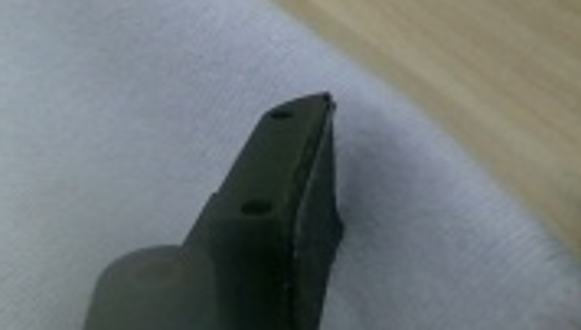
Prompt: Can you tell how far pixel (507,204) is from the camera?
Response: 9.5 centimetres

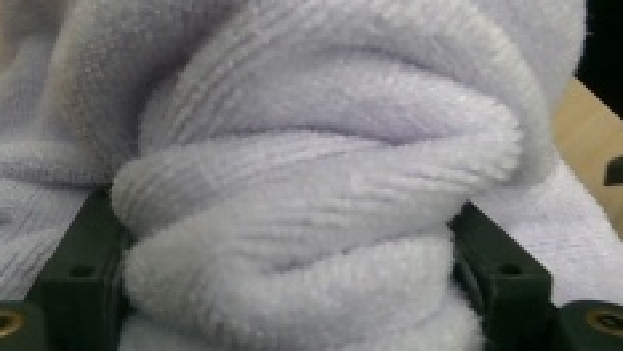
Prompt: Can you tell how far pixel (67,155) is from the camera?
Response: 9.1 centimetres

